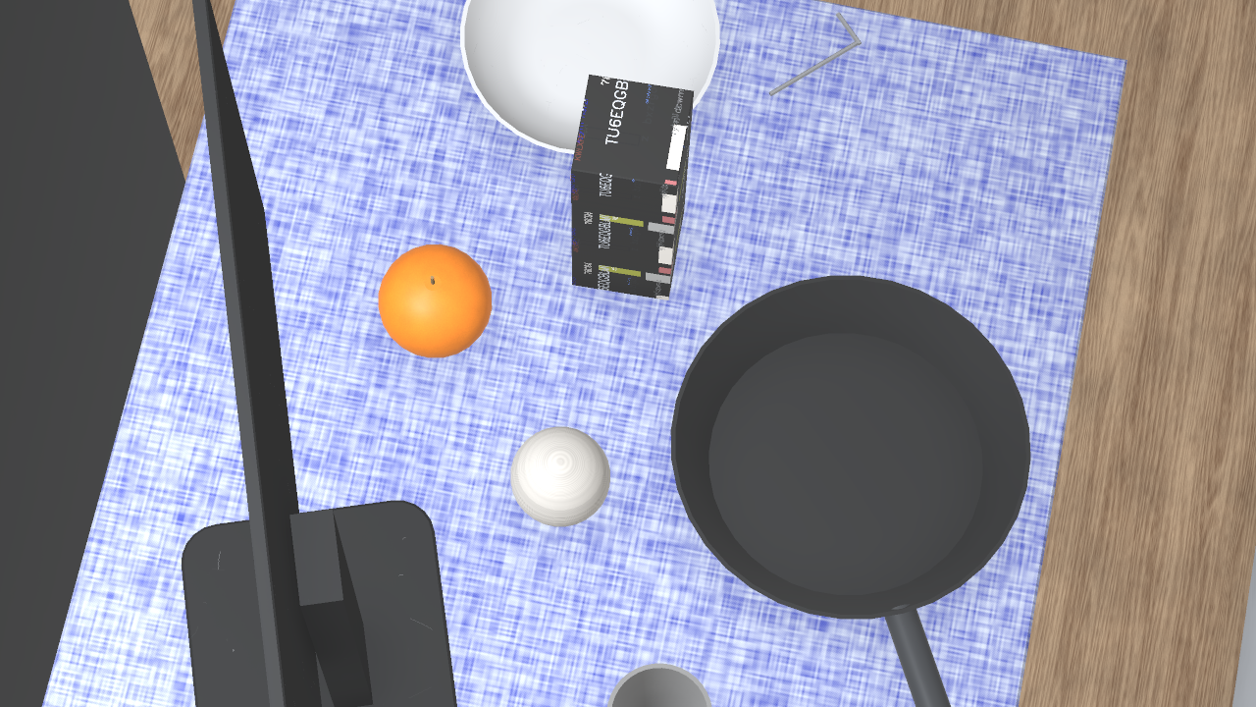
<question>What's nearer the camera in this picture, the hex key seen at [825, 60] or the point at [79, 518]?</question>
<answer>the hex key seen at [825, 60]</answer>
<question>Could you estimate how far the pan seen at [853, 454] is from the camera?</question>
<answer>212 centimetres</answer>
<question>How long would a straight line from the hex key seen at [825, 60] to the ball seen at [560, 476] be?</question>
<answer>38 centimetres</answer>
<question>Estimate the distance from the camera to the bowl seen at [574, 41].</question>
<answer>222 centimetres</answer>
<question>distance from camera to the ball seen at [560, 476]?</question>
<answer>205 centimetres</answer>
<question>I want to know how far the point at [698, 275] is from the camera.</question>
<answer>217 centimetres</answer>
<question>What depth would a depth sensor at the camera report for the point at [363, 352]?</question>
<answer>214 centimetres</answer>
